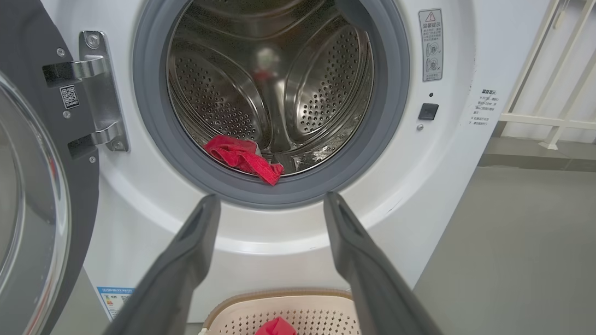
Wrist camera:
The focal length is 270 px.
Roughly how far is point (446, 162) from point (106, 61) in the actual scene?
43.9 cm
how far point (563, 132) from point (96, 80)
183.5 cm
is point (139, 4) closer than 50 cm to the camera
Yes
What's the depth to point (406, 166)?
39.4 cm
